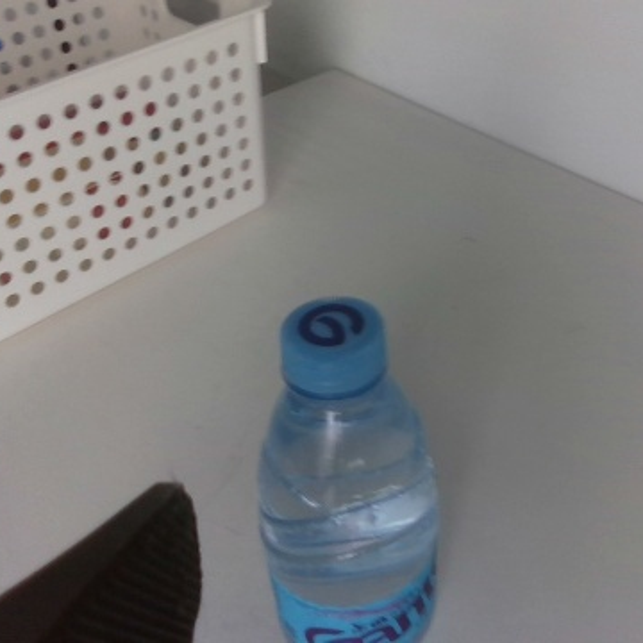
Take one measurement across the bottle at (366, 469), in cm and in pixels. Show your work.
Real span ≈ 5.7 cm
Edge pixels: (259, 469), (433, 469)
Span in the image = 433 − 259 = 174 px
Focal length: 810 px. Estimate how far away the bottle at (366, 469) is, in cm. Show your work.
Depth = focal length × real span ÷ span in the image = 810 × 5.7 ÷ 174 = 26.5 cm
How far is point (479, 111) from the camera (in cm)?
65.0
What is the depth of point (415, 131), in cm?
70.3
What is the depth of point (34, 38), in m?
0.58
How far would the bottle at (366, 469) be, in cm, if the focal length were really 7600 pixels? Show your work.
Depth = focal length × real span ÷ span in the image = 7600 × 5.7 ÷ 174 = 249.0 cm
